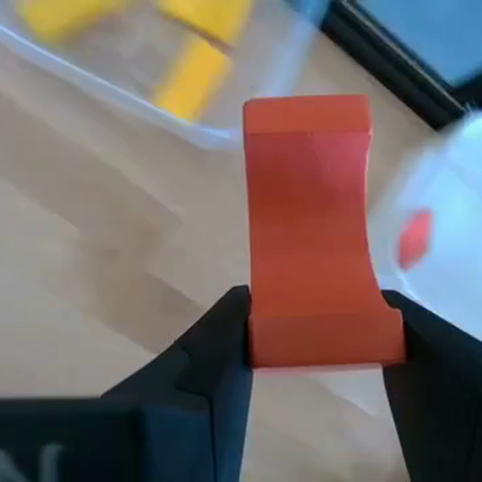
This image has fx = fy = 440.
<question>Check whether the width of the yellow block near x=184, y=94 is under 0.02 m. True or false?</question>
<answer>false</answer>
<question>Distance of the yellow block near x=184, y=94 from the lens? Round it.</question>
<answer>31 cm</answer>
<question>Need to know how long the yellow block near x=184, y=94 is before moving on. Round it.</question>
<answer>6 cm</answer>
